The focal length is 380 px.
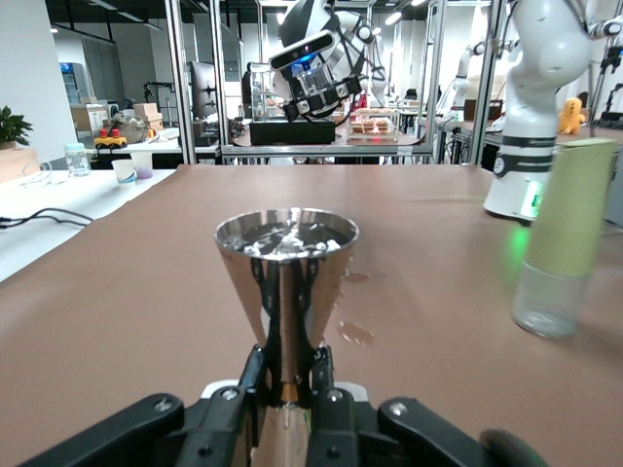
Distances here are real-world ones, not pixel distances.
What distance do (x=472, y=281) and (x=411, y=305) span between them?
0.135 metres

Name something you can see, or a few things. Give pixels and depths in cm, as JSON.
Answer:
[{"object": "steel conical cup", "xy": [285, 283], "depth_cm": 10.8}]

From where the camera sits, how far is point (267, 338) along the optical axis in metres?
0.126

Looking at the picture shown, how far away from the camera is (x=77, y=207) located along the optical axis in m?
1.002

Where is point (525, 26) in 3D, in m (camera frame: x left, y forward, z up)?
(-0.403, 0.714, 0.403)

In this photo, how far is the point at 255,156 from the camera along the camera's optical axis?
207.3 cm

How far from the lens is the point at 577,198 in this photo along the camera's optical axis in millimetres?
405

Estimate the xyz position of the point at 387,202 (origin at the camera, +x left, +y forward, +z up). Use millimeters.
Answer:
(-198, 1021, 94)

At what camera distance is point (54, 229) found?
0.845 m

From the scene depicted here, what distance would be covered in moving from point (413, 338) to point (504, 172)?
590 millimetres

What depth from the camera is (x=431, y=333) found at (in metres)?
0.474

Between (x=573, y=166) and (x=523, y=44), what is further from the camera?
(x=523, y=44)

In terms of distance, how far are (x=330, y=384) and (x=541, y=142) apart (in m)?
0.895

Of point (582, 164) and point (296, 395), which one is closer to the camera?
point (296, 395)

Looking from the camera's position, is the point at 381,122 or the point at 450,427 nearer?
the point at 450,427

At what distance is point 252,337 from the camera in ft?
1.529

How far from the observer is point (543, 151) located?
0.830 metres

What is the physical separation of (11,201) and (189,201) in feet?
1.690
